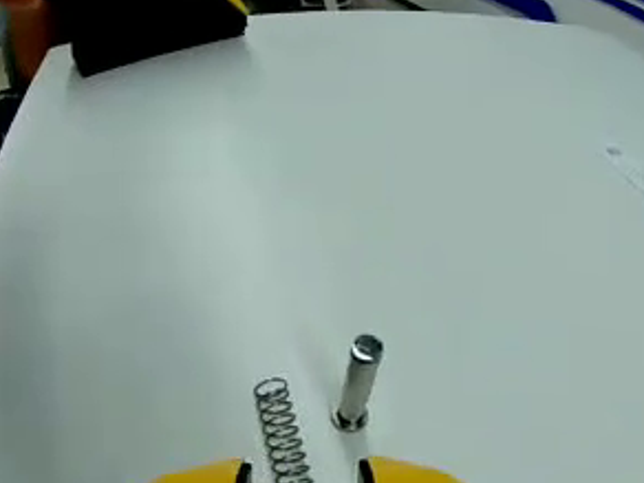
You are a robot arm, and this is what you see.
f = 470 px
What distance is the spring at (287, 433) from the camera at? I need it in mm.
189 millimetres
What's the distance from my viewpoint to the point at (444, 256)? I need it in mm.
285 millimetres
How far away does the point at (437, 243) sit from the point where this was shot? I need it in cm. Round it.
29 centimetres
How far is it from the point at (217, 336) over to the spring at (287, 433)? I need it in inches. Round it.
3 inches
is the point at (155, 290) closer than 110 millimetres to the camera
No
